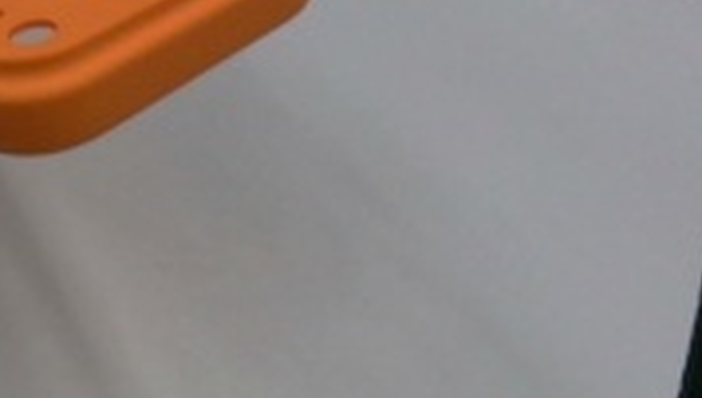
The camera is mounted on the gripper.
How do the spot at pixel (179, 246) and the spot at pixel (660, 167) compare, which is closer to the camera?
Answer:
The spot at pixel (179, 246)
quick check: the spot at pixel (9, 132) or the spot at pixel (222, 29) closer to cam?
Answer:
The spot at pixel (9, 132)
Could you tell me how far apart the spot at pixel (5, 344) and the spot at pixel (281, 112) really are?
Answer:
5.6 inches
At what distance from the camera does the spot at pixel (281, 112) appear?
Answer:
12.8 inches
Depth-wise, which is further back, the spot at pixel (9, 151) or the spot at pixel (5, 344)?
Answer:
The spot at pixel (5, 344)
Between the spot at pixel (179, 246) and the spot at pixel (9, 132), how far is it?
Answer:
5.7 inches
